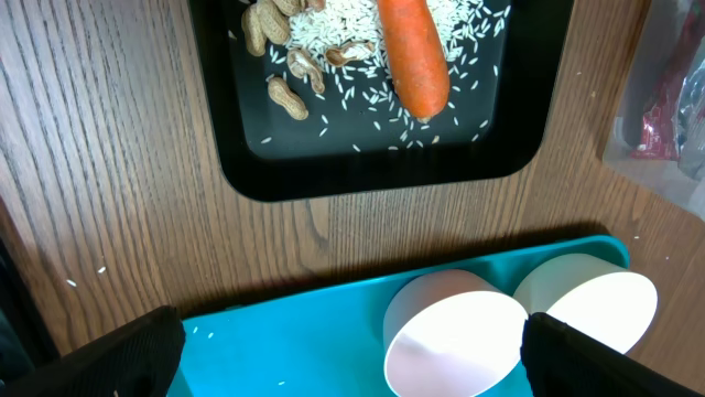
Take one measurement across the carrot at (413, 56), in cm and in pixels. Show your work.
Real size ≈ 2.9 cm
Endpoints: (389, 62), (442, 51)
Size in the image = √((442 − 389)² + (62 − 51)²) = 54 px
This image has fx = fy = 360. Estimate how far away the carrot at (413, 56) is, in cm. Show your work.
Distance = focal length × real size ÷ size in the image = 360 × 2.9 ÷ 54 = 19.3 cm
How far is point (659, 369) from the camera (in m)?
0.445
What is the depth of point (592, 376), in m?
0.069
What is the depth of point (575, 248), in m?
0.306
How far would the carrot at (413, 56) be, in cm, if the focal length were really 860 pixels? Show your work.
Distance = focal length × real size ÷ size in the image = 860 × 2.9 ÷ 54 = 46.2 cm
